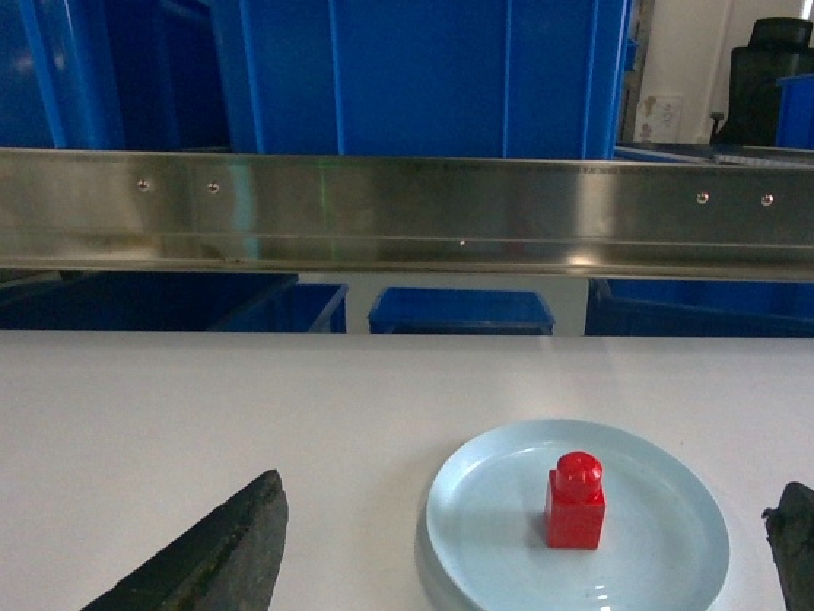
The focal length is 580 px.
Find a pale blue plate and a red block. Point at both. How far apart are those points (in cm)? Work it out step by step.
Pale blue plate: at (482, 562), depth: about 34.2 cm
Red block: at (574, 502), depth: about 33.5 cm
Offset across the image: about 6.5 cm
Depth offset = 34.2 - 33.5 = 0.7 cm
Straight-line distance = sqrt(offset across the image^2 + depth offset^2) = sqrt(6.5^2 + 0.7^2) = 6.5 cm
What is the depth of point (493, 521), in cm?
36.9
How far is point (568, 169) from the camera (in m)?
0.476
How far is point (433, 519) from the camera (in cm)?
36.4
